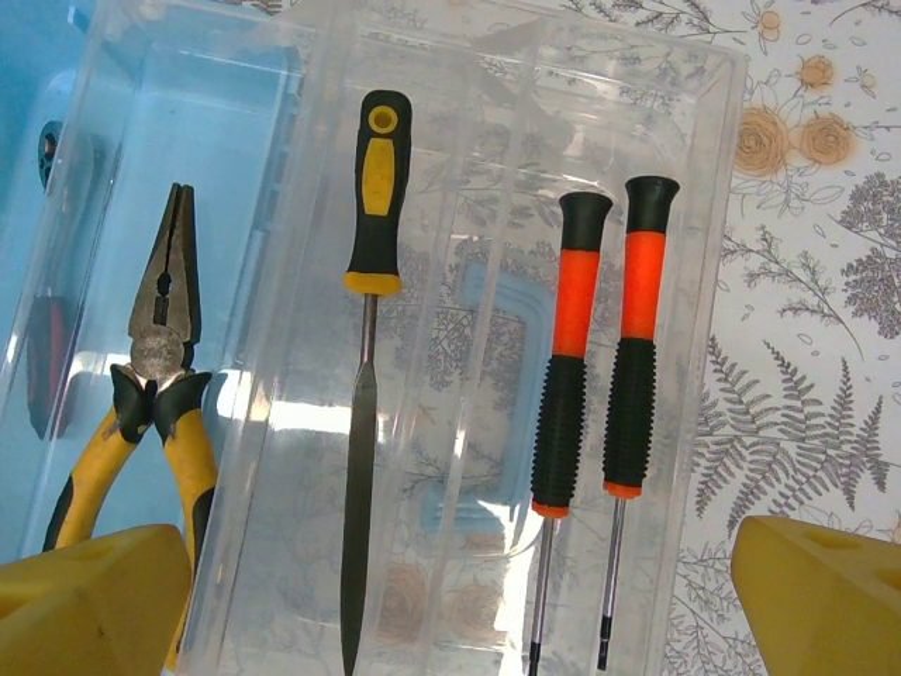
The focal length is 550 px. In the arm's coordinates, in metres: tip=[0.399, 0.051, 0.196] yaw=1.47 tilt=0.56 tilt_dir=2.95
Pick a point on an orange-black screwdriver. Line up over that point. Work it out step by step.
Orange-black screwdriver: at (652, 193)
Spot straight below the gripper: (435, 453)
Gap right in the image: about 0.062 m
Gap up in the image: about 0.085 m
Image right, in the arm's axes = (cos(yaw), sin(yaw)) = (cos(1.47), sin(1.47)) = (0.101, 0.995)
Image up, in the arm's axes = (-sin(yaw), cos(yaw)) = (-0.995, 0.101)
Move = gap right * image right + gap up * image up = 0.062 * (0.101, 0.995) + 0.085 * (-0.995, 0.101) = (-0.078, 0.070) m
New position = tip + move = (0.399, 0.051) + (-0.078, 0.070) = (0.321, 0.121) m
Distance to move = sqrt((-0.078)^2 + 0.070^2) = 0.105 m
Lined up already (within 0.02 m)? 0.105 >= 0.02, so no
